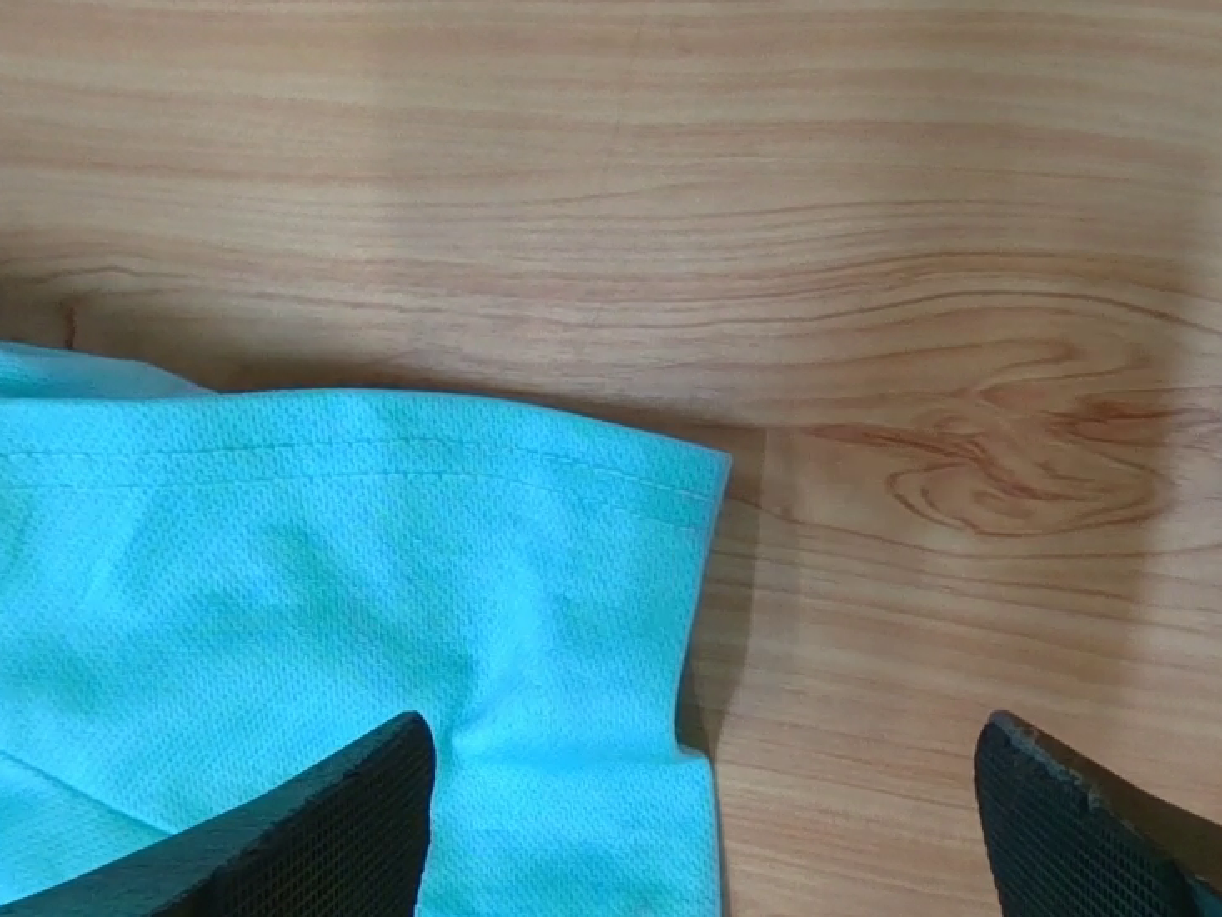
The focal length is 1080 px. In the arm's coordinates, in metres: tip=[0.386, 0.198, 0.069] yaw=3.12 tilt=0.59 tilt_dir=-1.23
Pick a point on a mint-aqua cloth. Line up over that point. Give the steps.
Mint-aqua cloth: at (65, 586)
Where the gripper would land: (782, 596)
Error right in the picture ≈ -0.139 m
Error up in the picture ≈ 0.000 m
Picture right, in the arm's axes = (cos(yaw), sin(yaw)) = (cos(3.12), sin(3.12)) = (-1.000, 0.022)
Picture up, in the arm's axes = (-sin(yaw), cos(yaw)) = (-0.022, -1.000)
Move = error right × picture right + error up × picture up = -0.139 × (-1.000, 0.022) + 0.000 × (-0.022, -1.000) = (0.139, -0.003) m
New position = tip + move = (0.386, 0.198) + (0.139, -0.003) = (0.525, 0.195) m
Length of the move = √(0.139² + (-0.003)²) = 0.139 m
Lined up before moving (within 0.02 m)? 0.139 ≥ 0.02, so no
